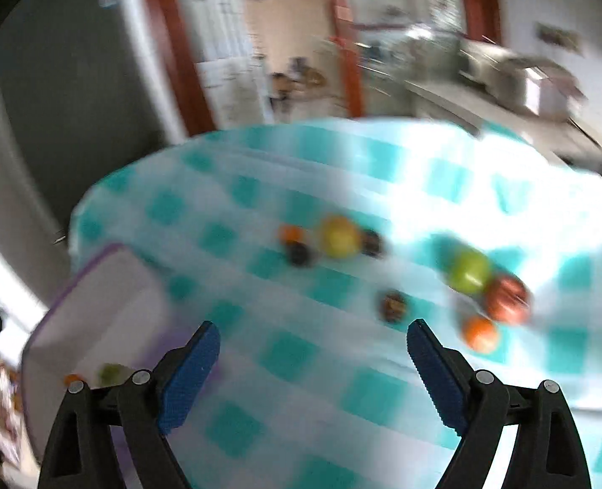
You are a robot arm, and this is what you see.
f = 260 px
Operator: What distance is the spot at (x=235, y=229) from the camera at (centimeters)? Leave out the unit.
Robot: 44.1
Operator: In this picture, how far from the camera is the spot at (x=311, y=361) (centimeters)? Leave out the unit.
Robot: 28.0
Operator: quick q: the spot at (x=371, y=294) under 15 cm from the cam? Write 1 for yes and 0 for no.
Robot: 0
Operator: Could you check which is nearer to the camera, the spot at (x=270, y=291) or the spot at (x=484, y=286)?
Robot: spot at (x=484, y=286)
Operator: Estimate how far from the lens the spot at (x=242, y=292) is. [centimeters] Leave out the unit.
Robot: 37.8
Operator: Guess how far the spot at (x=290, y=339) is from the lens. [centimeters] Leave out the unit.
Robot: 30.7
